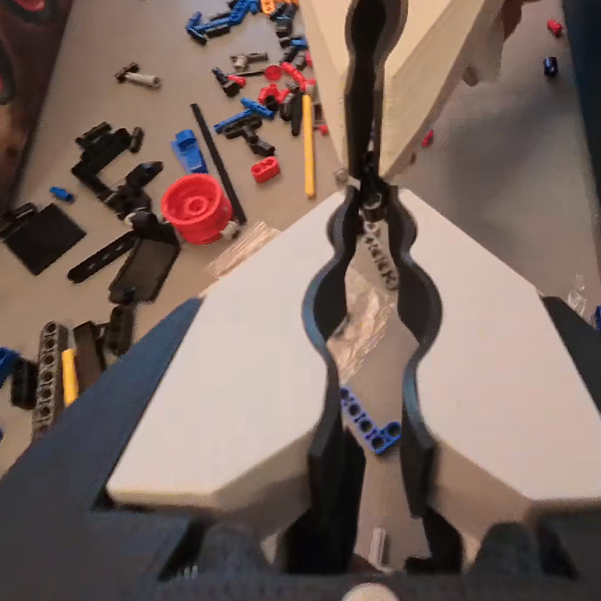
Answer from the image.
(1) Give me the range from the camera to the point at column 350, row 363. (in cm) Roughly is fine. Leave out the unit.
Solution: 24
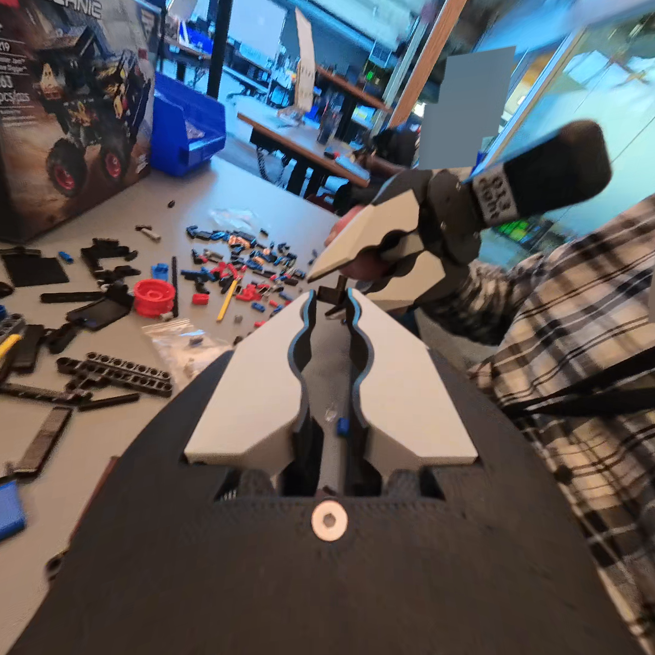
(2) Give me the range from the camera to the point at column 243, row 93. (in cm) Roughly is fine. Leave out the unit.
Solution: 494
